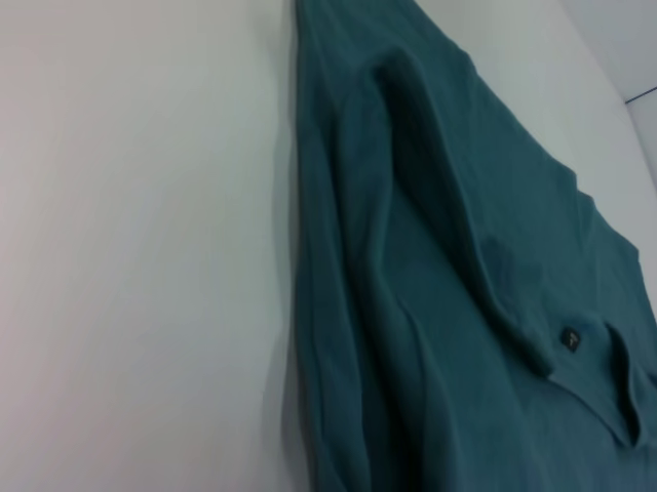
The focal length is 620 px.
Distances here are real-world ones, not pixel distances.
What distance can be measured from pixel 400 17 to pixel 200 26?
0.217m

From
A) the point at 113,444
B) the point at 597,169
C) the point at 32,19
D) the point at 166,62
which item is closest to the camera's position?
the point at 113,444

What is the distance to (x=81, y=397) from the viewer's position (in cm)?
15.3

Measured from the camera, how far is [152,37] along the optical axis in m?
0.224

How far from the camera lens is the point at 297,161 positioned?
0.266 meters

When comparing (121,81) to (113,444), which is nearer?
(113,444)

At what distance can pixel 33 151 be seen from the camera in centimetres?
16.9

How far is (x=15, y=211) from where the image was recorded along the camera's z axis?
0.521 feet

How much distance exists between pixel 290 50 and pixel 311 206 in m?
0.087

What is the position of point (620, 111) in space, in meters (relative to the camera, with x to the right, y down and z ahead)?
(0.510, -0.238, 1.078)

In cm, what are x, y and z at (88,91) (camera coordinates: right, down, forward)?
(-7.1, -4.8, 19.2)

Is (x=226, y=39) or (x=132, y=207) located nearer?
(x=132, y=207)

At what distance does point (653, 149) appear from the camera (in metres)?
1.082

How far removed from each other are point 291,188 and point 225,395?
9.7cm

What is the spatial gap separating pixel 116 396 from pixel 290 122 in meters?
0.151

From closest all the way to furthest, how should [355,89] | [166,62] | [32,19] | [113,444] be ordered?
[113,444], [32,19], [166,62], [355,89]

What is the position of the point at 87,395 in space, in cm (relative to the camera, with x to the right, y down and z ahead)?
(-5.7, 3.6, 15.5)

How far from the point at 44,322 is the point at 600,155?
2.582 ft

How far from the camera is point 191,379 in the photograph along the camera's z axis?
0.592ft

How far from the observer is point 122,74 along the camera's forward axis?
0.206 meters

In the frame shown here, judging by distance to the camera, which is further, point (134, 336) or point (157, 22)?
point (157, 22)

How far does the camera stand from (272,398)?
202 mm

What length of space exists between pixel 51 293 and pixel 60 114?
56 mm
